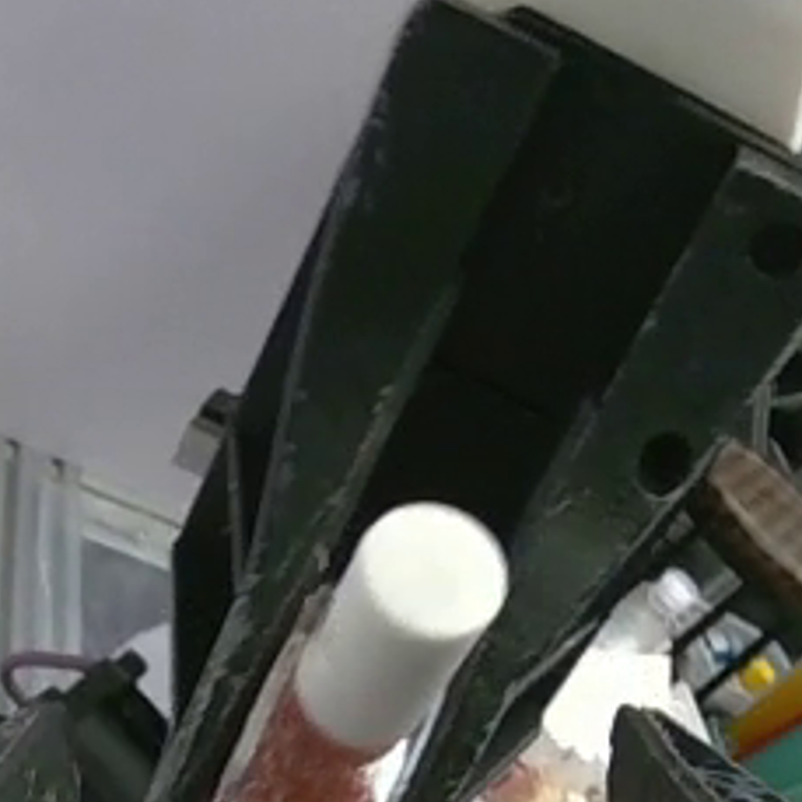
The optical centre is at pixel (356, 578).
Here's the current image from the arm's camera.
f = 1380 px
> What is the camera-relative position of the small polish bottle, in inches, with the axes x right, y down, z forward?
(0.0, 0.5, 6.2)
